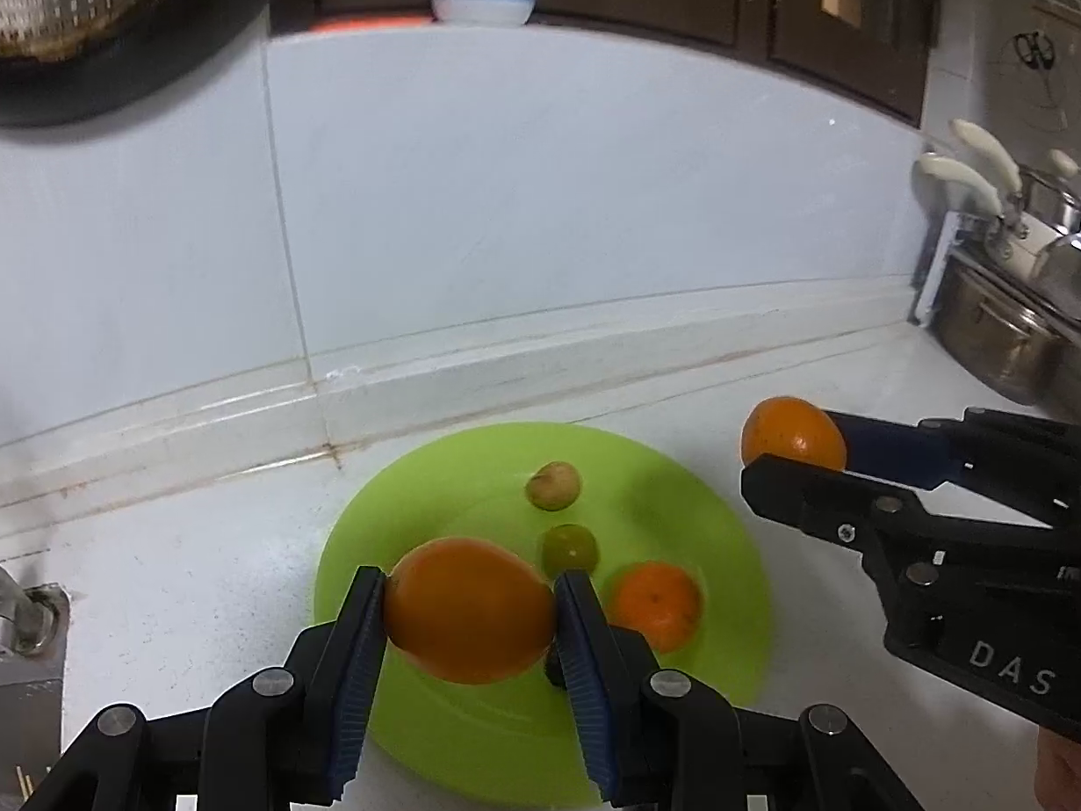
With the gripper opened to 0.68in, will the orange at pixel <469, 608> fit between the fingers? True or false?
False.
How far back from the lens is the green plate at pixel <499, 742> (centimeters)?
~18.8cm.
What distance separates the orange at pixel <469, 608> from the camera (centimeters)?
~10.4cm.
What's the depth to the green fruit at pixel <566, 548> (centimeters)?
~24.6cm.
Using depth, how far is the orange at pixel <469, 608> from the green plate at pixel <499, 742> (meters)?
~0.118m.
